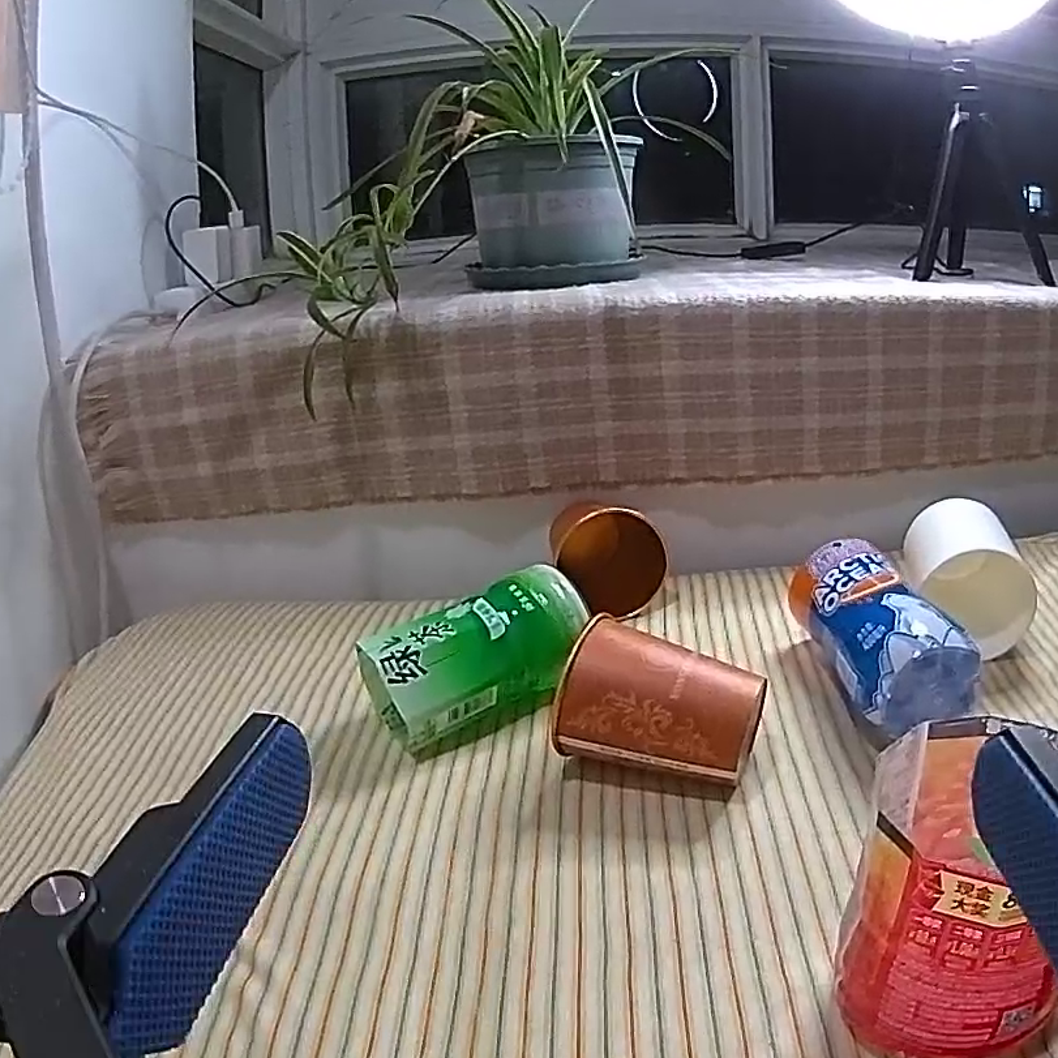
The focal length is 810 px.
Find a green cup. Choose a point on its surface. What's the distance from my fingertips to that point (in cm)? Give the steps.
Where the fingertips would meet: at (631, 710), depth ≈ 13.1 cm
Green cup: at (482, 662), depth ≈ 38.6 cm
Forward = object depth - fingertip depth = 38.6 - 13.1 = 25.5 cm
Right of the fingertips ≈ -7.4 cm
Down from the fingertips ≈ 4.5 cm
Straight-line distance = √(forward² + right² + down²) = √(25.5² + (-7.4)² + 4.5²) = 26.9 cm
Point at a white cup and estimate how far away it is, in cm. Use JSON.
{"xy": [967, 566], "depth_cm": 41.5}
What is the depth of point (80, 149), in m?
0.485
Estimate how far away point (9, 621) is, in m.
0.416
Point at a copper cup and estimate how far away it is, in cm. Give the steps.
Position in the image: (647, 702)
Edge pixels: (562, 678), (751, 741)
Apparent span = √((751 - 562)² + (741 - 678)²) = 199 px
Real span ≈ 8.6 cm
Depth = focal length × real span / apparent span = 810 × 8.6 / 199 = 35.0 cm
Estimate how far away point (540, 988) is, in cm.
24.9
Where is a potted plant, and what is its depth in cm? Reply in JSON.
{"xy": [539, 149], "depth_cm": 55.3}
